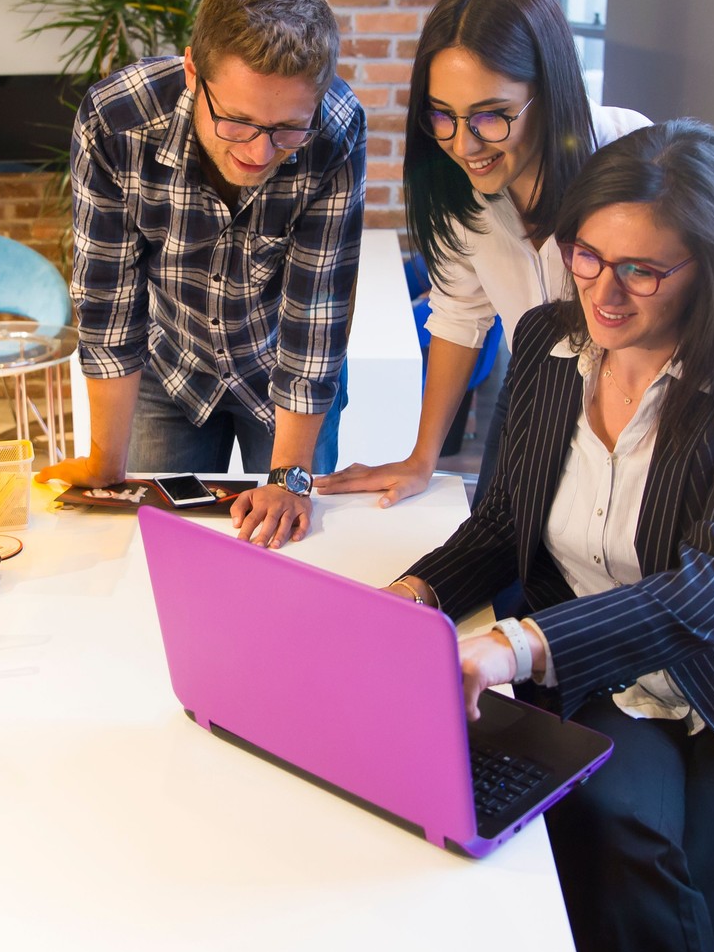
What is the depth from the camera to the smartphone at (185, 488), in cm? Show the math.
Edges: (152, 480), (218, 500)
Physical size across the line of sight ≈ 10.6 cm
Size in pixels = sqrt((218 - 152)^2 + (500 - 480)^2) = 69 px
Focal length ≈ 1240 px
Depth = focal length * physical size / size in pixels = 1240 * 10.6 / 69 = 190.5 cm
